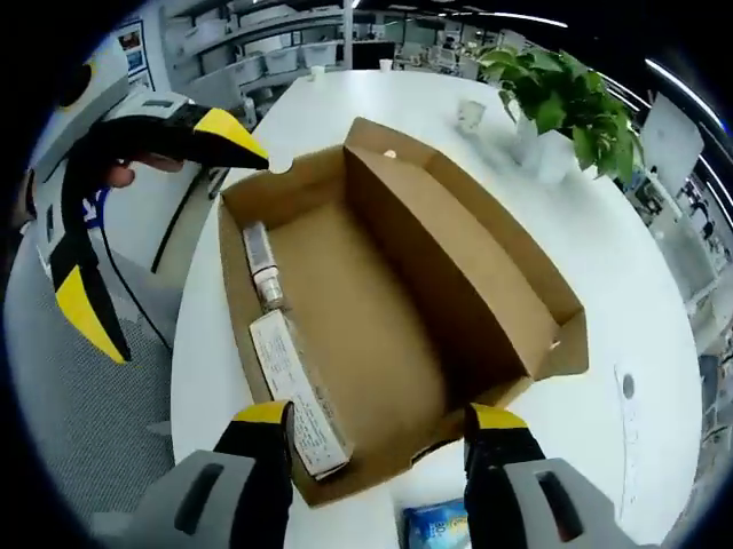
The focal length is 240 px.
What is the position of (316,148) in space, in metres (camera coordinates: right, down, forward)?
(-0.120, -0.282, 0.395)

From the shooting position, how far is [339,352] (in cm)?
21.6

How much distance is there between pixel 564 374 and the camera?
0.358 feet

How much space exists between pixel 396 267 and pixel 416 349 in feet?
0.29

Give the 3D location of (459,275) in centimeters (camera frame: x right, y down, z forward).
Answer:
(5.7, -1.3, 16.3)

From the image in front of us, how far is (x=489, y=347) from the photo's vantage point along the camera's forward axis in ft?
0.51

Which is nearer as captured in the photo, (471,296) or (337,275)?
(471,296)

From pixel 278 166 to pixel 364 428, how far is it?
42.6 centimetres

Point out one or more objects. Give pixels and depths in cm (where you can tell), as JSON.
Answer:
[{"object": "white worktop", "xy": [653, 286]}, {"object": "white carton", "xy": [296, 392], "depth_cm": 14.1}, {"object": "blue soft pack", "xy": [434, 526]}]

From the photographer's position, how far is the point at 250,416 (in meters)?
0.08

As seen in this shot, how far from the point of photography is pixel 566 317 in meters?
0.21

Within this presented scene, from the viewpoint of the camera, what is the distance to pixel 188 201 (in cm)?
147.6

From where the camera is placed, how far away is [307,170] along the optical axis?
0.24 meters

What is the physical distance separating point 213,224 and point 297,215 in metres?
0.15

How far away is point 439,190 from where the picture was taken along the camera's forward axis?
0.29m

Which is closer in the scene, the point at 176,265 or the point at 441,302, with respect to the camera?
the point at 441,302

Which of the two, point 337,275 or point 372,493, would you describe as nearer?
point 372,493

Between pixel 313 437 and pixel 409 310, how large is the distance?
15.0cm
